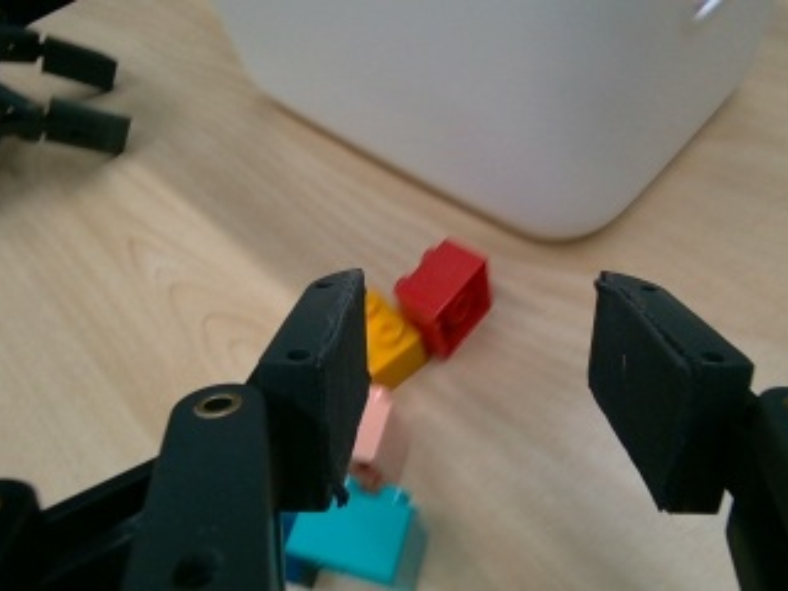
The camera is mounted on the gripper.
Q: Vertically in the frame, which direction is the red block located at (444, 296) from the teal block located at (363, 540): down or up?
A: up
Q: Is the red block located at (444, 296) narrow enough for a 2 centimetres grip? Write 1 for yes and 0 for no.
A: 0
